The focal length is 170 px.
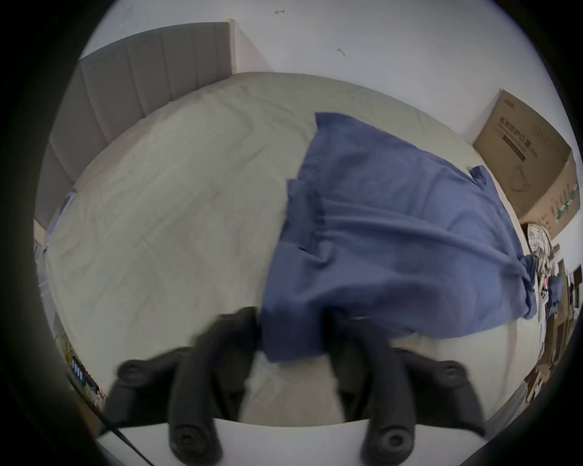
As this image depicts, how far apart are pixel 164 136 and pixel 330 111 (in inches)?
14.09

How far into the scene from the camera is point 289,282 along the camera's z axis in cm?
13.6

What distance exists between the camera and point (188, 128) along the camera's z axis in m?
0.256

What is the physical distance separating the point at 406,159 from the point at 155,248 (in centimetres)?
36.0

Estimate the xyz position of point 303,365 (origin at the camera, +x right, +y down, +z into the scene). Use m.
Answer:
(0.009, 0.099, 0.104)

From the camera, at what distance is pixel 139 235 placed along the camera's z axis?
13.7 cm

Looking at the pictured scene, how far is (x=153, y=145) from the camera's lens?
9.04 inches

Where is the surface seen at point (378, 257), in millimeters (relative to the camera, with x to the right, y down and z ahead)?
(88, 24, 159)

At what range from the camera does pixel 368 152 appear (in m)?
0.217

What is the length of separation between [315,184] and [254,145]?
113 mm

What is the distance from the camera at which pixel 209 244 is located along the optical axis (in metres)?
0.140

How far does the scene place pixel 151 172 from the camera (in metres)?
0.189

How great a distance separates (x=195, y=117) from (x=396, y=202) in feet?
1.359

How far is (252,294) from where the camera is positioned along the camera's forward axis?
0.122 m

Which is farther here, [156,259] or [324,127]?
[324,127]

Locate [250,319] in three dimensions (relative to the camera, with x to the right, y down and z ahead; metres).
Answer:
(-0.029, 0.059, 0.107)

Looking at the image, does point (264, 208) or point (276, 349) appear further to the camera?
point (264, 208)

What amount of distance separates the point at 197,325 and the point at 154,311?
0.044 m

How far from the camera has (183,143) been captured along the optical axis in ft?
0.744

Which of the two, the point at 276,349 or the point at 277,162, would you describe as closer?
the point at 276,349

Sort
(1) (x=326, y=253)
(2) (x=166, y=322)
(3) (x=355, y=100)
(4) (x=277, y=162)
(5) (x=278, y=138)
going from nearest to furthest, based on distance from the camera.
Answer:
1. (2) (x=166, y=322)
2. (1) (x=326, y=253)
3. (4) (x=277, y=162)
4. (5) (x=278, y=138)
5. (3) (x=355, y=100)

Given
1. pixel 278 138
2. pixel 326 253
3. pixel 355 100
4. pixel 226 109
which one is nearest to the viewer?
pixel 326 253

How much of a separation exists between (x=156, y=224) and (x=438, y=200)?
0.357 metres
